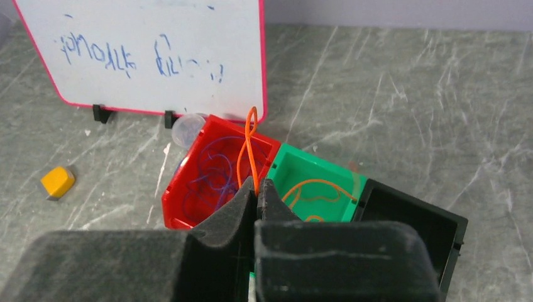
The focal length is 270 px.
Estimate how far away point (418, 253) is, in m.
0.03
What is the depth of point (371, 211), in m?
0.40
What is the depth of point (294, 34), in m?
0.53
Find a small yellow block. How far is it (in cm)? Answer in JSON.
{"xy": [58, 180], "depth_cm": 47.8}
